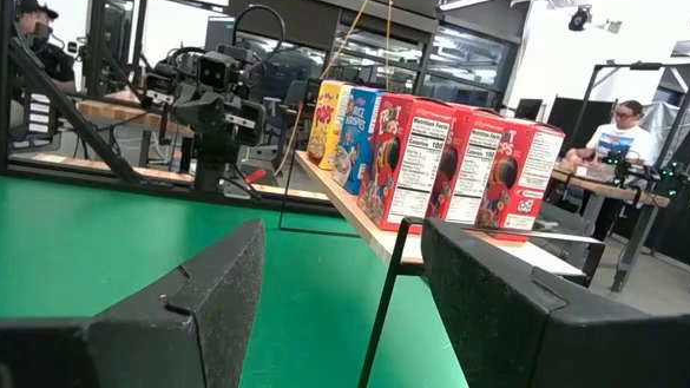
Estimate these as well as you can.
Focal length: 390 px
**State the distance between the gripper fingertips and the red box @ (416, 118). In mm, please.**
Distance is 240 mm.

